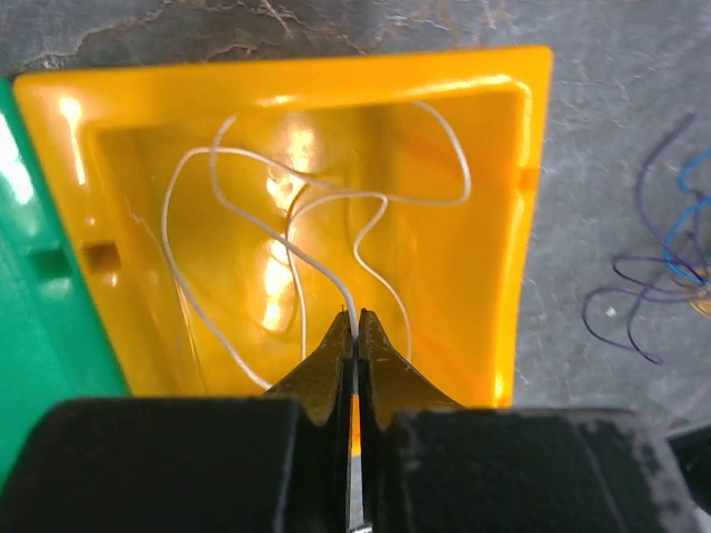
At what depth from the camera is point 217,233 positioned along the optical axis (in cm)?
17.2

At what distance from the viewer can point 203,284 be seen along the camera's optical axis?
178 millimetres

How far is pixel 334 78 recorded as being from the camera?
0.304 feet

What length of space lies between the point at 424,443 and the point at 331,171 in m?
0.16

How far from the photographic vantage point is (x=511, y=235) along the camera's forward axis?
0.436 feet

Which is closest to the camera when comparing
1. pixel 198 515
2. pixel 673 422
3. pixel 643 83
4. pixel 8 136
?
pixel 198 515

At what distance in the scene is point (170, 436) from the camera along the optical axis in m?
0.03

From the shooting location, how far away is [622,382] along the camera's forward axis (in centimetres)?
35.0

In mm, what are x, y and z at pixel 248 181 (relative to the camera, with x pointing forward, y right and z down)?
(169, -44, -33)

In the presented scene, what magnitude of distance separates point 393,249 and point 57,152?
0.15 m

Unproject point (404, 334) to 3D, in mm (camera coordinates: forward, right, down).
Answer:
(221, 21, 34)

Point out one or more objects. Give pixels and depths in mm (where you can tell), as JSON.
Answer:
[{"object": "thin pale wire", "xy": [339, 192]}, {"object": "yellow bin", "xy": [506, 223], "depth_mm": 132}]

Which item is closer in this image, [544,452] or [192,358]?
[544,452]

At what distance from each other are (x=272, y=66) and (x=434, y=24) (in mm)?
116

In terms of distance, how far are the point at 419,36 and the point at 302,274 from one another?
0.363 ft

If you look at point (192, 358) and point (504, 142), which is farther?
point (192, 358)

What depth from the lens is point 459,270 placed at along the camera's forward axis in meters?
0.16

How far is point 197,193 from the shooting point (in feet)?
0.54
